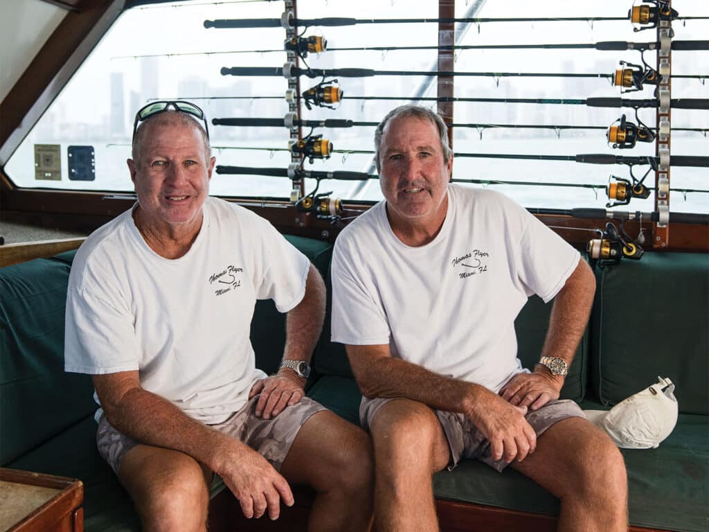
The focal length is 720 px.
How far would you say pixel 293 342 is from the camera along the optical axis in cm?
229

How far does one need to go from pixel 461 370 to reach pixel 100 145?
2.69m

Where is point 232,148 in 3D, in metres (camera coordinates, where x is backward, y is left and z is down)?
(-3.47, 0.59, -0.56)

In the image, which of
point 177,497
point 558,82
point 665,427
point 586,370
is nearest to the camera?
point 177,497

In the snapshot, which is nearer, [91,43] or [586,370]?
[586,370]

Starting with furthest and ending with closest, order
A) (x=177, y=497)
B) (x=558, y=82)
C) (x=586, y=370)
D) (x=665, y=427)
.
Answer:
(x=558, y=82)
(x=586, y=370)
(x=665, y=427)
(x=177, y=497)

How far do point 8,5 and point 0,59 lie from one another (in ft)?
1.01

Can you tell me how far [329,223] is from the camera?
3.20m

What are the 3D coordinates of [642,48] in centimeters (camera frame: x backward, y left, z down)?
(-272, -109, -82)

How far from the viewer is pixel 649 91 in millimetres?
3033

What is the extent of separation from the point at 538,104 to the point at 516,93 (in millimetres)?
149

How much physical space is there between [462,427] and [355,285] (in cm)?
52

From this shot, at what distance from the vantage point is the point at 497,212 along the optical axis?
223 cm

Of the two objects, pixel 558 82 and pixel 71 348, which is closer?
pixel 71 348

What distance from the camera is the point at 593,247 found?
2635 millimetres

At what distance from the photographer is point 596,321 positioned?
2.61 meters

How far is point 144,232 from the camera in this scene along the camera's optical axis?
2.04 m

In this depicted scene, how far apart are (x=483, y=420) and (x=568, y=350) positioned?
0.50 meters

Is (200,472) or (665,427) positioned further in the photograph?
(665,427)

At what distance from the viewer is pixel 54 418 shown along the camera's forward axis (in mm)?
2291

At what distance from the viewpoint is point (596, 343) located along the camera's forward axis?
260 cm

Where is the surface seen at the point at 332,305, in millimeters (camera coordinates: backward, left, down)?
(-2225, 67, 120)

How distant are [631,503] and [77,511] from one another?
1.36 meters
